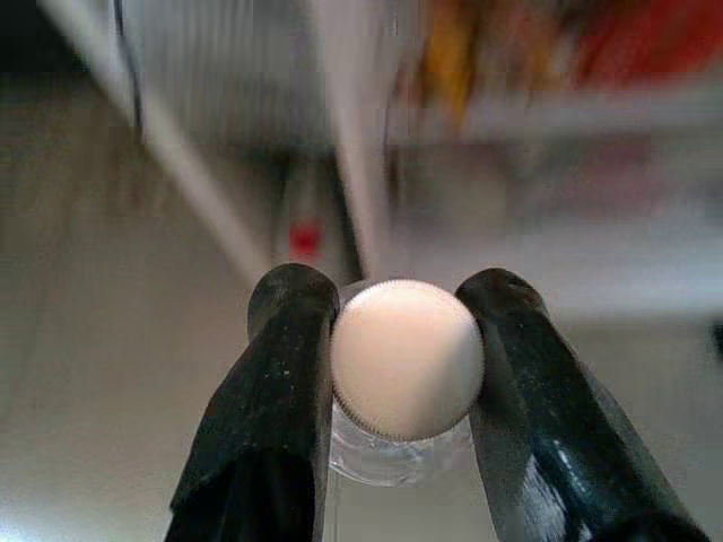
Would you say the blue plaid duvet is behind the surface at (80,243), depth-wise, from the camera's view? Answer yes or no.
I don't see any blue plaid duvet in this image.
what's the real distance the surface at (209,88) to the surface at (417,352)
I need it in centimeters.
Estimated: 26.1 centimeters.
Give a pixel on the white cap, and its distance along the optical axis in centimeters.
(408,359), 8.0 centimeters
